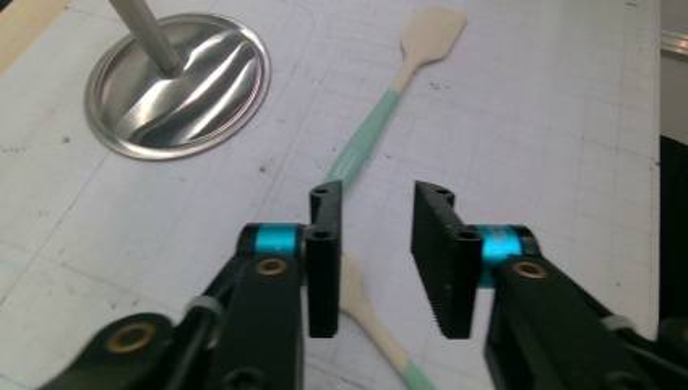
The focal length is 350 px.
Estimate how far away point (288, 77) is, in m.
0.280
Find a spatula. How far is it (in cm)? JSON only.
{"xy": [434, 30], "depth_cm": 29.5}
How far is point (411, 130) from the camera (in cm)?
25.7
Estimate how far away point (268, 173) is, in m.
0.246
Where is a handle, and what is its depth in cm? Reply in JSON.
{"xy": [132, 18], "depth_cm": 22.1}
